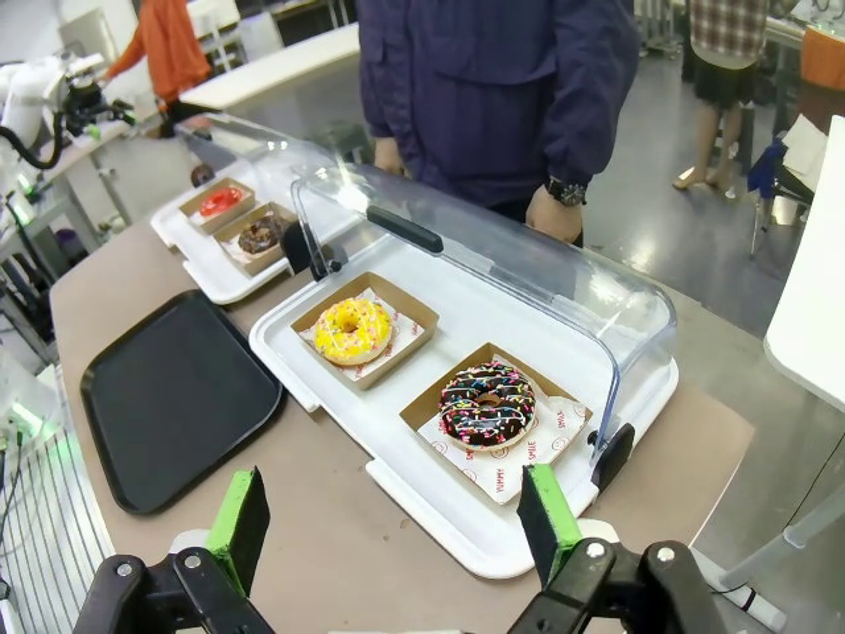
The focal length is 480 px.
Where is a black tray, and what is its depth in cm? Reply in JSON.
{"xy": [177, 392], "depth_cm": 57.9}
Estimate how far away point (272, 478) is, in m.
0.47
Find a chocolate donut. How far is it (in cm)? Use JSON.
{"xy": [489, 403], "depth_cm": 44.4}
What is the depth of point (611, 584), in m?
0.10
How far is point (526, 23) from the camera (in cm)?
54.4
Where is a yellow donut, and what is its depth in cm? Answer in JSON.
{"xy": [353, 330], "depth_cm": 56.6}
